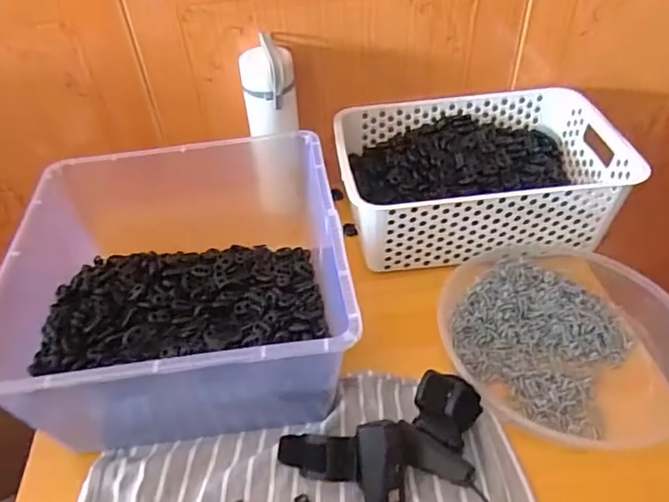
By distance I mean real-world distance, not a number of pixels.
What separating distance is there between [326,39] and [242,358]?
41.8 cm

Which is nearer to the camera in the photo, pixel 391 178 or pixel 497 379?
pixel 497 379

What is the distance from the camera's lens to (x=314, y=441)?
43.7 centimetres

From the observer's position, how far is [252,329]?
502 mm

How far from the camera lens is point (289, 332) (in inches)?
19.39

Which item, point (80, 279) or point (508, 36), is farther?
point (508, 36)

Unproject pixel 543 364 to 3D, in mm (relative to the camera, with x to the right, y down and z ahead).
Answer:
(201, 110, 524)

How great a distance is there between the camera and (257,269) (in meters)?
0.591

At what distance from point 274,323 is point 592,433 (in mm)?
294

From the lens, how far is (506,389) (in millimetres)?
501

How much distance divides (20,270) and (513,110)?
60.6 cm

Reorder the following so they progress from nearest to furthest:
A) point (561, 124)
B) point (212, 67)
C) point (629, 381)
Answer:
1. point (629, 381)
2. point (212, 67)
3. point (561, 124)

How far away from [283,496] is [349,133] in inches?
17.52

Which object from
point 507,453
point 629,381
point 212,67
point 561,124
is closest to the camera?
point 507,453

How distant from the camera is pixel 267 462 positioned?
1.493 ft

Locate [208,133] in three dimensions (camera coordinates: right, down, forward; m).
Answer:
(-0.164, -0.152, 0.679)

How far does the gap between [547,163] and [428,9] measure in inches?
9.50

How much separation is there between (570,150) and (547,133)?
0.041m

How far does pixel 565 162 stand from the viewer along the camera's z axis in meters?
0.708

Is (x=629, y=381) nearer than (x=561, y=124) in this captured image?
Yes

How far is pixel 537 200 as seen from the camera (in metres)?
0.561

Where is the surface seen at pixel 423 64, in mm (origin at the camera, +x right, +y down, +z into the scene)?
(110, -231, 667)

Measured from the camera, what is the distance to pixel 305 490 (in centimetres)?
44.4
